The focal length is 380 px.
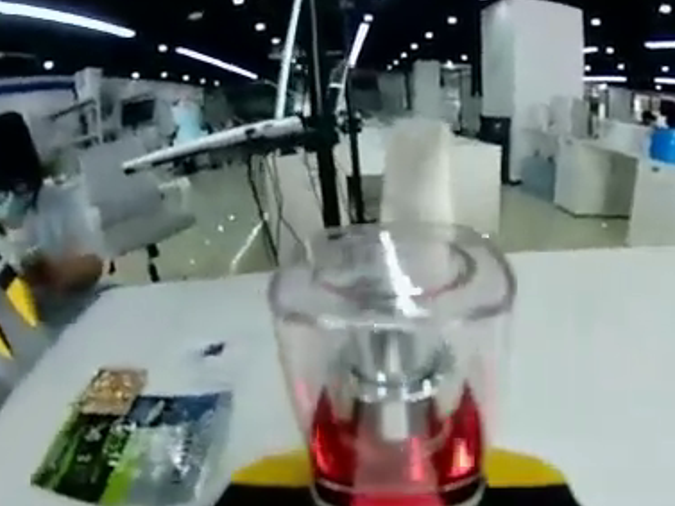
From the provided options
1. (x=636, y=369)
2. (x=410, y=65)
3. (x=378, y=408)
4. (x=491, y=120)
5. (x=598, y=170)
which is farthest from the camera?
(x=410, y=65)

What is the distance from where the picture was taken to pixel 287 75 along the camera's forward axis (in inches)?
18.52

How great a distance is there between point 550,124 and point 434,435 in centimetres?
420.1

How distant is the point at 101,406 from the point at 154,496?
4.39 inches

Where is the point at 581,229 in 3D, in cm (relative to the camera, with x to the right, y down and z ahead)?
(203.0, -23.7, 267.9)

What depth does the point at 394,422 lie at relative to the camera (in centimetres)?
6.8

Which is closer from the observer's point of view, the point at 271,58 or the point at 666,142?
the point at 666,142

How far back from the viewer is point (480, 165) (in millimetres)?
1761

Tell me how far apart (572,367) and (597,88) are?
19.380 ft

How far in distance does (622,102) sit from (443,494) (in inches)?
241.91

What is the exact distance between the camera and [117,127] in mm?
4571

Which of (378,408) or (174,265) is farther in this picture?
(174,265)

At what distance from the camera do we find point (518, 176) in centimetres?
401.4

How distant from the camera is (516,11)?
332.7 cm

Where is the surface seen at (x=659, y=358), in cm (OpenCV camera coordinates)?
(27.7, 8.8, 22.6)

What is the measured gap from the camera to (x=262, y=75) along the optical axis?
5.431m

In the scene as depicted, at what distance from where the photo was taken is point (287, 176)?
1.815 m

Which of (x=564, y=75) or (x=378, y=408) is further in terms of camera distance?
(x=564, y=75)

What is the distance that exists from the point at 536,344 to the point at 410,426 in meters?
0.266

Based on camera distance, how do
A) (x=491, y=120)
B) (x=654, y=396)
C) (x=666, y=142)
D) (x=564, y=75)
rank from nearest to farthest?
(x=654, y=396) < (x=666, y=142) < (x=564, y=75) < (x=491, y=120)

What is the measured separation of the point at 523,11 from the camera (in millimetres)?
3311

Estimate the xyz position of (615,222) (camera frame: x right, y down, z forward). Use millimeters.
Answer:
(2586, -349, 2829)

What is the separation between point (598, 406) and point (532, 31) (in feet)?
15.268
